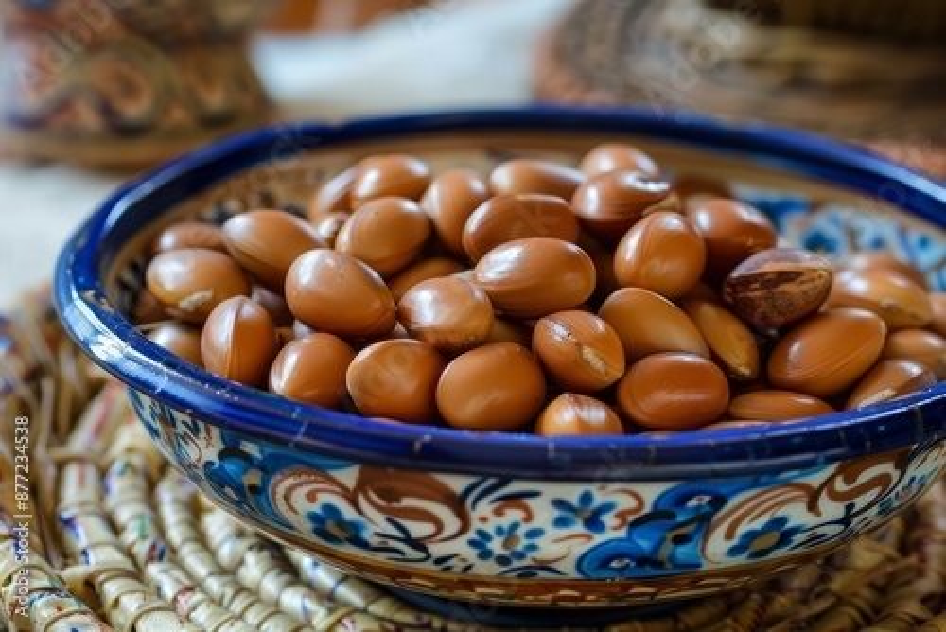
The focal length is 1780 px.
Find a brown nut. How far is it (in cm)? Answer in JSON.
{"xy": [536, 277], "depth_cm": 35.6}
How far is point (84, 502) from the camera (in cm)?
40.7
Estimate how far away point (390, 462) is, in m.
0.31
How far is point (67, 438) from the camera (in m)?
0.44
